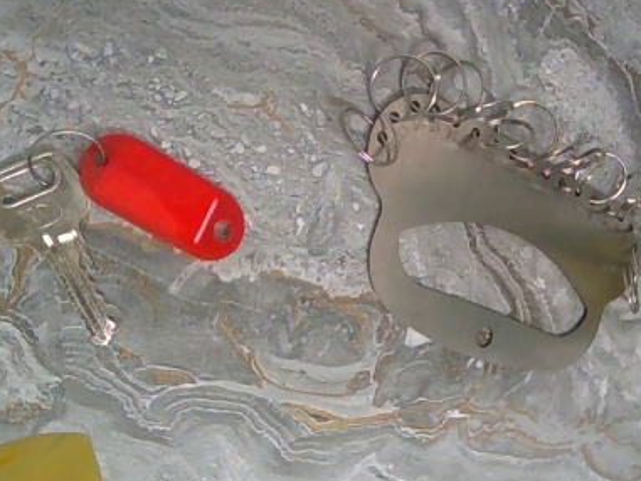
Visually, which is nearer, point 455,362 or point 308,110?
point 308,110

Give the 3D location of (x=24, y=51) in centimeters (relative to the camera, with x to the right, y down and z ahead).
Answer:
(-7.5, -4.9, 17.8)

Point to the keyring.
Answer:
[444, 165]

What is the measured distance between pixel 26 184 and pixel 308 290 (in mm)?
87

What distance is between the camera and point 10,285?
181 millimetres

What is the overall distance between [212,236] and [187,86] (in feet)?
0.14

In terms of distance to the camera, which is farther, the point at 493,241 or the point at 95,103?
the point at 493,241

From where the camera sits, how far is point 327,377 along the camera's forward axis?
0.22 m

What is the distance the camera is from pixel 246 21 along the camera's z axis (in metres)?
0.20

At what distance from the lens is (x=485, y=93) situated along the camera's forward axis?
9.66 inches

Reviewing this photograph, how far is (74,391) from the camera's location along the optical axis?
19.0 centimetres

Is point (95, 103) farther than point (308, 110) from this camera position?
No

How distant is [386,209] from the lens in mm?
229

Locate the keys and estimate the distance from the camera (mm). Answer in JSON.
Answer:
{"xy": [41, 216], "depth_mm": 183}

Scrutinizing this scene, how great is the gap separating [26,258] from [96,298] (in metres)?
0.02

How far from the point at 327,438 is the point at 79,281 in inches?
3.71

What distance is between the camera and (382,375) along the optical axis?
0.23m

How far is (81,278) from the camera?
7.42 inches

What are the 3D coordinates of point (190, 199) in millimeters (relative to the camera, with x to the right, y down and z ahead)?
(-36, -12, 195)
